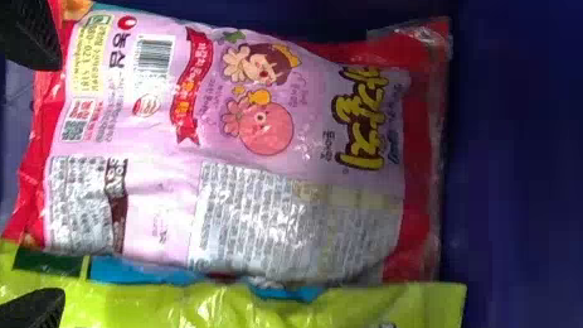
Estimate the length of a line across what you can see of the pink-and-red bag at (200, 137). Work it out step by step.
Actual size ≈ 21.9 cm
Opposite edges: (33, 123), (441, 158)
Size in pixels = √((441 − 33)² + (158 − 123)²) = 409 px
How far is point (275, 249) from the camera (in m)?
0.24
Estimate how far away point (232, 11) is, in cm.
29.6
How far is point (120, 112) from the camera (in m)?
0.24
